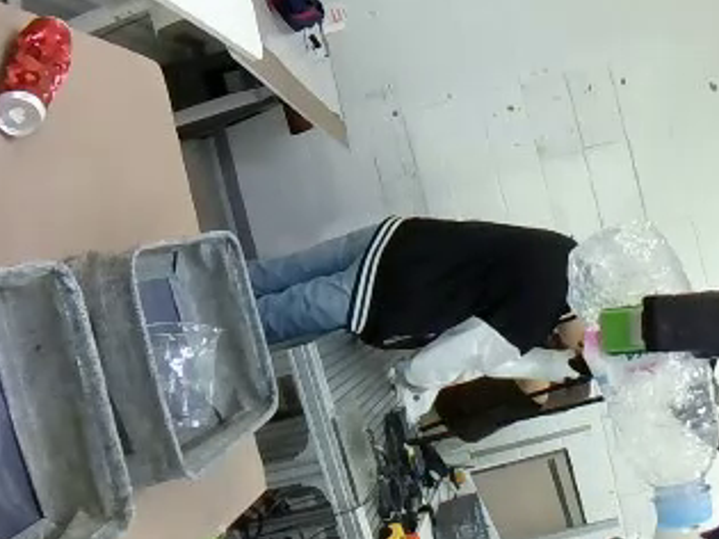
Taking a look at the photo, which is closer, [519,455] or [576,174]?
[519,455]

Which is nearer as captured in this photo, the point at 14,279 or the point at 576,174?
the point at 14,279

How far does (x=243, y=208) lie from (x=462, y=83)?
1.075m

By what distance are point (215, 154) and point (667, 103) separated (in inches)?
76.43

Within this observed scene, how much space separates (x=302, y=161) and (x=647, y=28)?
61.64 inches

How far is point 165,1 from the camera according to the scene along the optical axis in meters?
1.199

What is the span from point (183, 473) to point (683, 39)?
3.159 metres

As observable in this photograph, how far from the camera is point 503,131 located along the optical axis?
3378 mm

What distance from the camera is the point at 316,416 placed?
201.5 cm

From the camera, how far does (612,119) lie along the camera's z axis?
331.1cm

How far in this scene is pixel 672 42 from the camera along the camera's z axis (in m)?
3.241

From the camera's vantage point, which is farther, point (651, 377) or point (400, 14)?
point (400, 14)

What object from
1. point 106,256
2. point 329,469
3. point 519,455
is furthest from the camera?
point 519,455

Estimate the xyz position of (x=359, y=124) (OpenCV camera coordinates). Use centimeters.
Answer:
(-0.4, -61.1, 345.9)

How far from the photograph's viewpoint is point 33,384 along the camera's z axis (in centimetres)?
63.7

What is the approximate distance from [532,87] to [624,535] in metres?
1.865

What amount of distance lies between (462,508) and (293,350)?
948 mm

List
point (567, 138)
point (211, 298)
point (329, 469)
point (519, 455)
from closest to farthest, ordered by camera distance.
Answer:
point (211, 298) → point (329, 469) → point (519, 455) → point (567, 138)

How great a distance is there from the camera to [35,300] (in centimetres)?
63.0

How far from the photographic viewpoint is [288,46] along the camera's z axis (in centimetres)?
214.7

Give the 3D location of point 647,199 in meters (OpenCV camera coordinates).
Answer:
(1.196, -0.305, 3.319)

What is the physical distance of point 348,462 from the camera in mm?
2047

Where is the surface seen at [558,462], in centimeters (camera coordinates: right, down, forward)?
(67.7, 65.7, 272.2)
